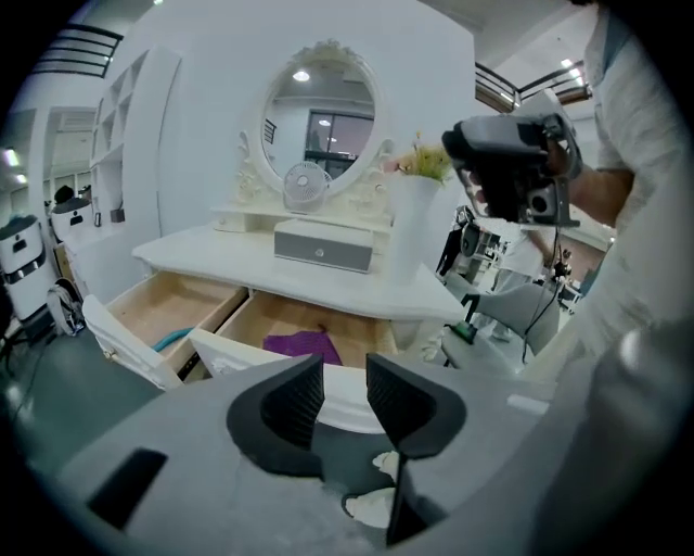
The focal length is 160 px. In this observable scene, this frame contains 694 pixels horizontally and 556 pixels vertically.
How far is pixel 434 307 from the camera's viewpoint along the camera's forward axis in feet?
0.987

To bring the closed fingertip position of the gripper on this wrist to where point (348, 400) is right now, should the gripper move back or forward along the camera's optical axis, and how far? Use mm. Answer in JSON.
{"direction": "forward", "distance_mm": 63}

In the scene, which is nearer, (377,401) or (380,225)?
(377,401)

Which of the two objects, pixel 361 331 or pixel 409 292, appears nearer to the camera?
pixel 409 292

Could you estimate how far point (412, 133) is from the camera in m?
0.495

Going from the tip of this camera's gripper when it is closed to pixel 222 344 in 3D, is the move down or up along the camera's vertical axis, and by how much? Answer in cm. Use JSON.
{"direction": "down", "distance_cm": 4.9}

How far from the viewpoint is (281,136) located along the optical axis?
1.741 feet

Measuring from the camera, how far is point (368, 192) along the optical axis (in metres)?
0.581

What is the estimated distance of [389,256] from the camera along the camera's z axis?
36.9 centimetres

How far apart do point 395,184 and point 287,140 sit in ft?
1.555

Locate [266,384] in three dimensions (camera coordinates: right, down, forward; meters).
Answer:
(-0.037, 0.051, 0.062)

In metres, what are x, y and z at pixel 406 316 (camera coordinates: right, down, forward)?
(0.111, 0.081, 0.294)

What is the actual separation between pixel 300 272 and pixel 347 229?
0.642ft

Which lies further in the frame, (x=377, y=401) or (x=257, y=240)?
(x=257, y=240)

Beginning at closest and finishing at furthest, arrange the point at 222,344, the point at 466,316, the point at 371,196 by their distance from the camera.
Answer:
the point at 222,344 → the point at 371,196 → the point at 466,316

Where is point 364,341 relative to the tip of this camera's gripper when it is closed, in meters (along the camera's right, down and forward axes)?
(0.034, 0.110, 0.266)

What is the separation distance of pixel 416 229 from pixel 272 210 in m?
0.498

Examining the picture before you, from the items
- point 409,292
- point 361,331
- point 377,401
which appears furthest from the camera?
point 361,331

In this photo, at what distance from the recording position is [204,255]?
1.159 ft

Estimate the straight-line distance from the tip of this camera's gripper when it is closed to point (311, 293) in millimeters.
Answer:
204

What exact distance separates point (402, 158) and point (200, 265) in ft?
1.662

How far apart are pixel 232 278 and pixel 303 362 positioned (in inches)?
12.05

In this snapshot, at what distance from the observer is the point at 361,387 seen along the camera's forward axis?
0.186m

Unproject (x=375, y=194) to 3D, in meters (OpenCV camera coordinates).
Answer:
(0.108, -0.300, 0.582)

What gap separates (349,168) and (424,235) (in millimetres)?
405

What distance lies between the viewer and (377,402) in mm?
91

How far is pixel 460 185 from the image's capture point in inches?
22.46
